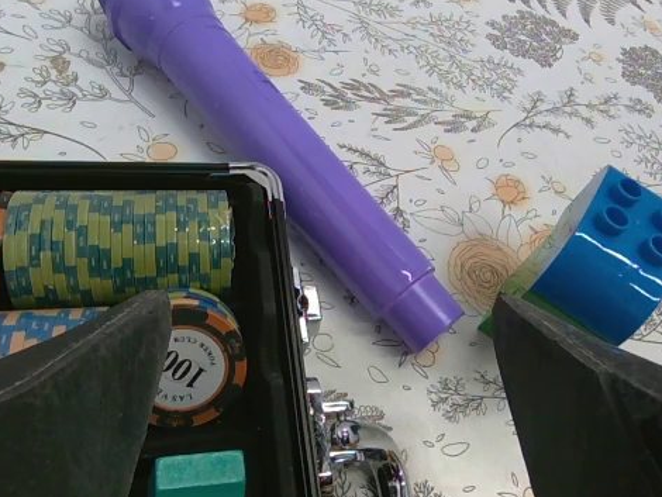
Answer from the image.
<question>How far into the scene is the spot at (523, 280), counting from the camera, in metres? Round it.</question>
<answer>0.20 metres</answer>
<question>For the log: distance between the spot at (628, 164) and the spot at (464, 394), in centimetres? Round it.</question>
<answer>19 centimetres</answer>
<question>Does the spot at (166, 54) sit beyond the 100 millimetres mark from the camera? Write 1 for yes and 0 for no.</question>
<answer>1</answer>
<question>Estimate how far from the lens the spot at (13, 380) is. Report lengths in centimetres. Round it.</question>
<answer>9 centimetres</answer>
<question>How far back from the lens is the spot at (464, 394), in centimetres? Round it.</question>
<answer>21 centimetres</answer>
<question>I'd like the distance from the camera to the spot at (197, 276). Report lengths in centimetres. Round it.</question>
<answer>18 centimetres</answer>
